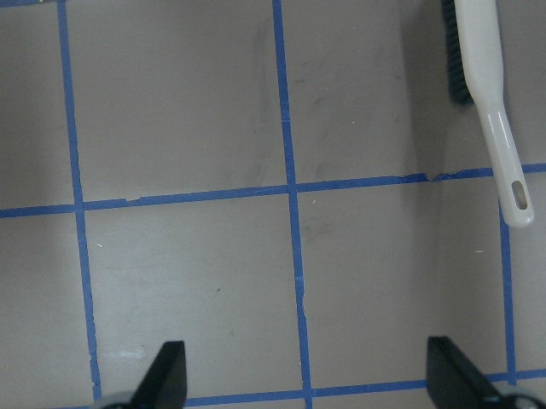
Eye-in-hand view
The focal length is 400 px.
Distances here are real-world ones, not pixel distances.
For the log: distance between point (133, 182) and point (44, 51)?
7.0in.
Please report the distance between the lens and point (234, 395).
18.1in.
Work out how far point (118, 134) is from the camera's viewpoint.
17.6in.
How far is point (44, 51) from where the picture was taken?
17.4in.
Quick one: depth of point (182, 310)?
18.0in.
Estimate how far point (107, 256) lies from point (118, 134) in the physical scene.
5.5in.
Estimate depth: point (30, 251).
17.8in.
